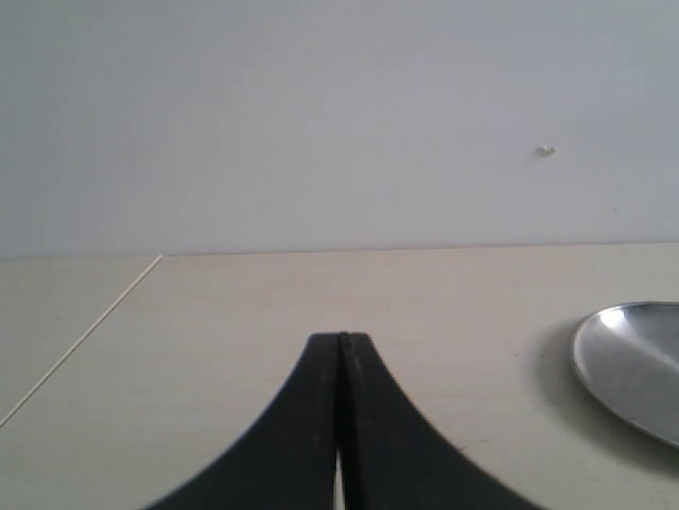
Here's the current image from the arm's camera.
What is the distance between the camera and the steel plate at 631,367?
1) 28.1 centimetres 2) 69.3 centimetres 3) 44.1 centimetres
3) 44.1 centimetres

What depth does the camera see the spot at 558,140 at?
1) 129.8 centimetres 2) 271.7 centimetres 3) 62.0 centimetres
3) 62.0 centimetres

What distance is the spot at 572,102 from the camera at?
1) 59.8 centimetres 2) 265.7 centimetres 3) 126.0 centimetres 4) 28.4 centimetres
1) 59.8 centimetres

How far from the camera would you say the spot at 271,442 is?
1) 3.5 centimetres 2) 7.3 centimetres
2) 7.3 centimetres

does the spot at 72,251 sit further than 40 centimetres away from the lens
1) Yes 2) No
1) Yes

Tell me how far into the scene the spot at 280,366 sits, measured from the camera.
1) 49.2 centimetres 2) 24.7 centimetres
1) 49.2 centimetres

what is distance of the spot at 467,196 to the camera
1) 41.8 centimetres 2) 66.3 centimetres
2) 66.3 centimetres

